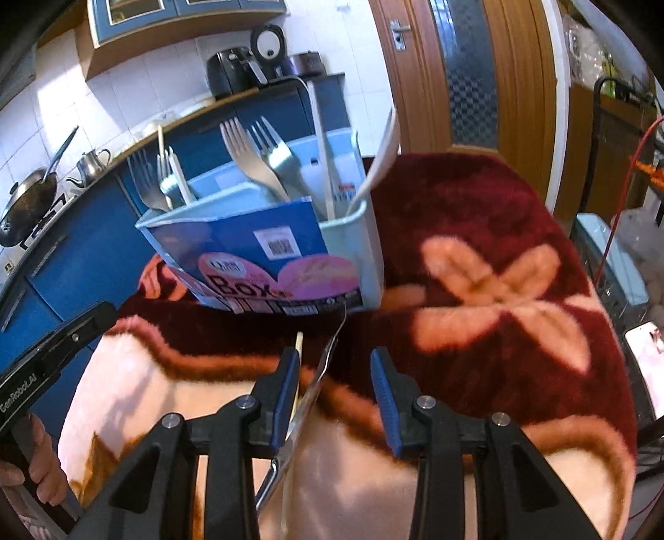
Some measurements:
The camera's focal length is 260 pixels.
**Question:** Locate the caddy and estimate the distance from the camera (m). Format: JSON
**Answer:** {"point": [362, 249], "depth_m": 0.158}

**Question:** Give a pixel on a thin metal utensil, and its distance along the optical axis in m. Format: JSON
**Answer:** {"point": [320, 375], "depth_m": 0.153}

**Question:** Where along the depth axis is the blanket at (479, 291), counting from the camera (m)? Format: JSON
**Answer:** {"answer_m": 0.191}

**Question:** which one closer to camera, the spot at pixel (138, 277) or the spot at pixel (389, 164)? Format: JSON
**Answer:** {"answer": "spot at pixel (389, 164)"}

